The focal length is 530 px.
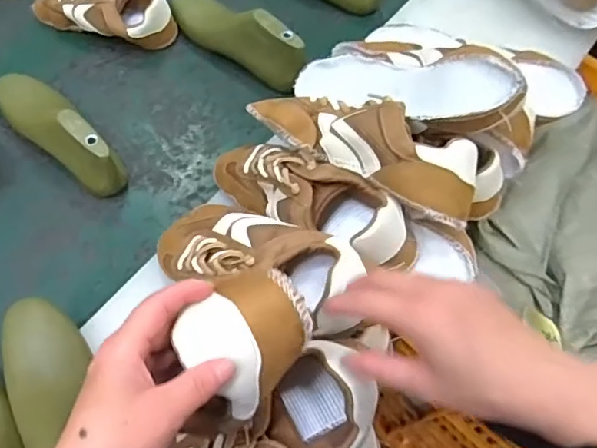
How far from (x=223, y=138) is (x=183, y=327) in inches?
18.22

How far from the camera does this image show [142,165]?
0.686 metres

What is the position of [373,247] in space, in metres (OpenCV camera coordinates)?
(0.062, 0.020, 0.508)

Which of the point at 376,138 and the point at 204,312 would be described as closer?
the point at 204,312

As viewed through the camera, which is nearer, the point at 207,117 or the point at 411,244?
the point at 411,244

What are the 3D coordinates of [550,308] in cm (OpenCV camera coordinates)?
(30.5, 10.5, 77.0)

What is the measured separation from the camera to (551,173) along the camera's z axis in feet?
2.755

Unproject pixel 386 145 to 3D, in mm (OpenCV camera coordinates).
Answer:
(74, -73, 512)

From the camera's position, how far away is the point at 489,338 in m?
0.322

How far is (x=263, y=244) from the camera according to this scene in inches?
18.96

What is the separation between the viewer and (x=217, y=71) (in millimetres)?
797

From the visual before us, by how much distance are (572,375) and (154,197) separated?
49.0 cm

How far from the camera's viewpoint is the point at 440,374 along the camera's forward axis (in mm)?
327

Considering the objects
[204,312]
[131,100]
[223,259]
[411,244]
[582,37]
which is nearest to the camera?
[204,312]

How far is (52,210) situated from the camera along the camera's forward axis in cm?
63.4

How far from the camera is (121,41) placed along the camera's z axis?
0.793m

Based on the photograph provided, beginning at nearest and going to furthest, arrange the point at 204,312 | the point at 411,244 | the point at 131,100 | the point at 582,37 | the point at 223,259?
the point at 204,312 → the point at 223,259 → the point at 411,244 → the point at 131,100 → the point at 582,37

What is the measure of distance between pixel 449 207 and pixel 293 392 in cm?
21.2

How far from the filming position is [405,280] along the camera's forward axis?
0.363 m

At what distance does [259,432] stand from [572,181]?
650mm

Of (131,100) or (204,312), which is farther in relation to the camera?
(131,100)

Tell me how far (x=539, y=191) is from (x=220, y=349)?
64.5 cm

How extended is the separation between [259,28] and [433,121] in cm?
30.7
